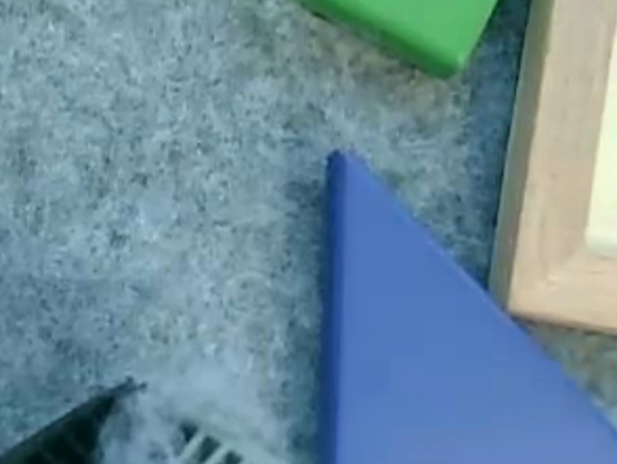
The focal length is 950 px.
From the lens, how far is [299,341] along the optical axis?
0.444 feet

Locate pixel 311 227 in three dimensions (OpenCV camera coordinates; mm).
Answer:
(0, -1, 137)

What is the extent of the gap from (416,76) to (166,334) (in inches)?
2.06

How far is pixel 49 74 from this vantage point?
13.5 centimetres

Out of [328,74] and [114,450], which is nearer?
[114,450]

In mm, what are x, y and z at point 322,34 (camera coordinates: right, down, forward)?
(2, -29, 141)

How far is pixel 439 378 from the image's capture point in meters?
0.128

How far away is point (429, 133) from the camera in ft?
0.464

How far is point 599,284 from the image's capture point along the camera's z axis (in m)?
0.134

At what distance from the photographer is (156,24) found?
0.138m

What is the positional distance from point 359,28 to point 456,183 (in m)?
0.026

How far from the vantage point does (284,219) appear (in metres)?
0.137

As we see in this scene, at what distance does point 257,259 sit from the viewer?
5.35 inches

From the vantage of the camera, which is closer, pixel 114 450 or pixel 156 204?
pixel 114 450

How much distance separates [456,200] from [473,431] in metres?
0.034

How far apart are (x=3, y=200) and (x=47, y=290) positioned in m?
0.014

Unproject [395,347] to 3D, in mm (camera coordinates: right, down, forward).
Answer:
(11, 15, 127)

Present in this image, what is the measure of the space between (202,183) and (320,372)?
0.032m

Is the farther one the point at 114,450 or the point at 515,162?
the point at 515,162

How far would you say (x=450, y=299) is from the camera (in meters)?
0.129
